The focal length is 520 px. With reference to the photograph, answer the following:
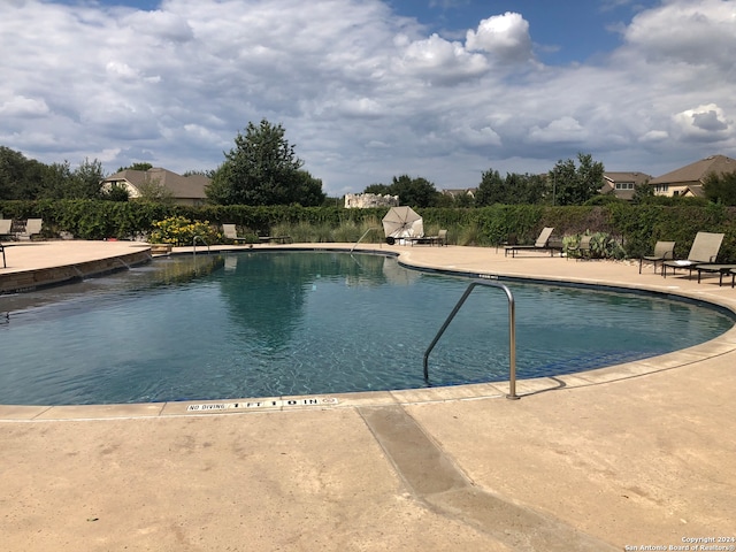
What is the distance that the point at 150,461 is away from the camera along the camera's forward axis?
3402 mm

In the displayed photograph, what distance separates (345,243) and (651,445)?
2437 cm

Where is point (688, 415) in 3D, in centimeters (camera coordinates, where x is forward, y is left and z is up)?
(416, -254, -111)

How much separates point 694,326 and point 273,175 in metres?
38.0

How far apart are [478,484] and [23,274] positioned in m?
13.2

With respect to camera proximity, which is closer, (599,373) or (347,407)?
(347,407)

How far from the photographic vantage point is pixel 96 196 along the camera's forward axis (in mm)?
46844

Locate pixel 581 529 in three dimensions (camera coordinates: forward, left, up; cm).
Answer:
(265, -108, -128)

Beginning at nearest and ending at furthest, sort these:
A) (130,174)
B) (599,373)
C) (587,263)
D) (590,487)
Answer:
1. (590,487)
2. (599,373)
3. (587,263)
4. (130,174)

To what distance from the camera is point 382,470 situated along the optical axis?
3291 millimetres

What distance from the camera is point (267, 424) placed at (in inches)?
159

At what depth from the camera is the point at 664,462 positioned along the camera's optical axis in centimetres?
339

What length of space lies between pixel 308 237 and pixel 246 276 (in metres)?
12.7

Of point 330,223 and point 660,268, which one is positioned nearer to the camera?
point 660,268

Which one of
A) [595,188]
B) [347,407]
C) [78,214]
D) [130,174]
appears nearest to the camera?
[347,407]

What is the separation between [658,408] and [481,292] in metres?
8.31

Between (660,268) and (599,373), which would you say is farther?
(660,268)

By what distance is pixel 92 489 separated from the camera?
3.07 metres

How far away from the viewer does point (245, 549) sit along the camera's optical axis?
8.21ft

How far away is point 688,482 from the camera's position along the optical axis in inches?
123

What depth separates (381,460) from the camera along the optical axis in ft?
11.2

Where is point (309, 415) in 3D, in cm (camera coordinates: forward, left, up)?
(423, 47, -113)

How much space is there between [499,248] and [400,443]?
20835 millimetres
